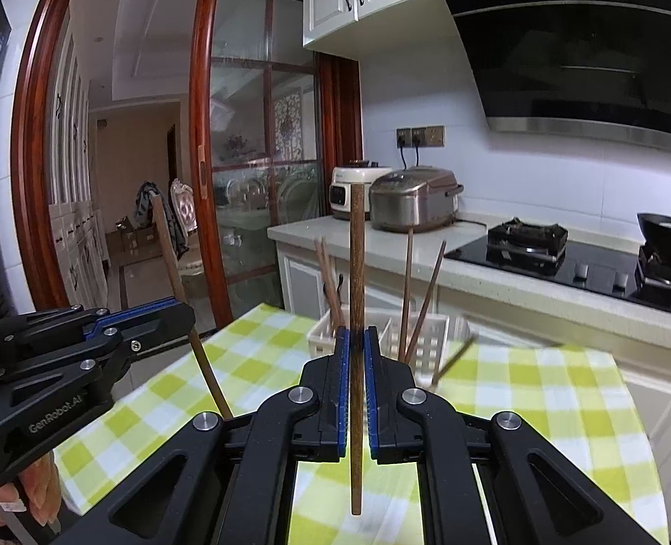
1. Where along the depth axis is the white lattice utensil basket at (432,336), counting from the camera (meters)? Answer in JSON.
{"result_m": 0.348}
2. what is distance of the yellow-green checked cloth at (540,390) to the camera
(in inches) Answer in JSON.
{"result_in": 14.5}
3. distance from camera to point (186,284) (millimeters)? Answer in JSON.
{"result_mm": 2323}
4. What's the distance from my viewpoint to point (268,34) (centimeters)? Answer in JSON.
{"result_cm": 111.0}
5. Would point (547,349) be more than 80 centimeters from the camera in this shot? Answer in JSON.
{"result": false}
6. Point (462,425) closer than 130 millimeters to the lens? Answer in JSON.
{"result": true}
